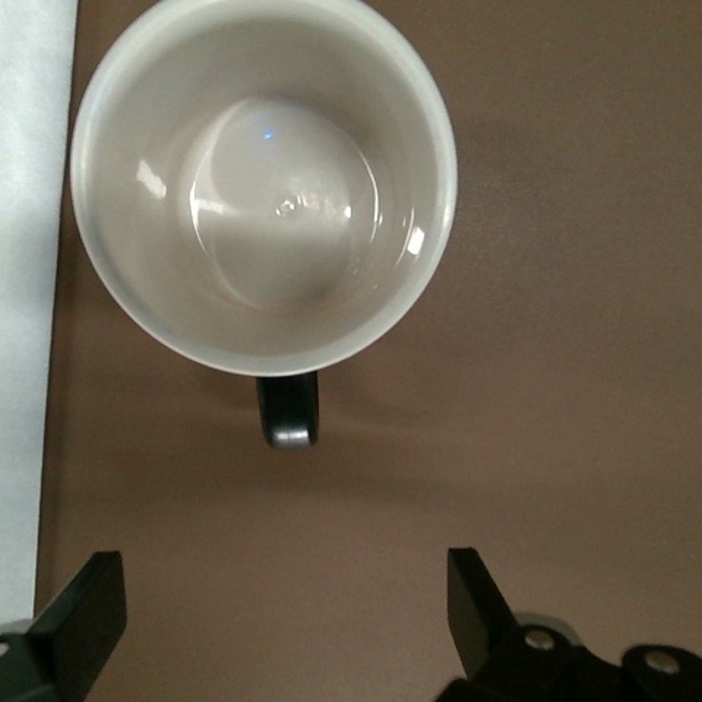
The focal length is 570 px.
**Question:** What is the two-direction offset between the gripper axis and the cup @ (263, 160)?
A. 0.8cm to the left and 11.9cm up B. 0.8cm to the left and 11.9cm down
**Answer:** A.

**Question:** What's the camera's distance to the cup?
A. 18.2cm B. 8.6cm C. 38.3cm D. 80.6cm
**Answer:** A.

